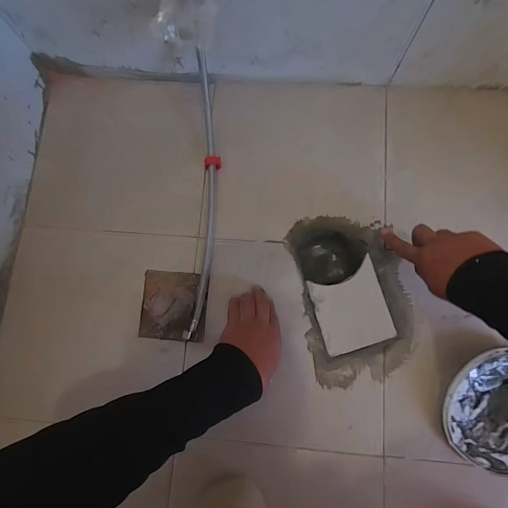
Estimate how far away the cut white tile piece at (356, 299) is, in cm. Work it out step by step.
Opposite edges: (365, 255), (394, 337)
Actual size ~ 13.5 cm
Apparent size = sqrt((394 - 365)**2 + (337 - 255)**2) = 87 px
Focal length ~ 330 px
Distance = focal length * actual size / apparent size = 330 * 13.5 / 87 = 51.2 cm
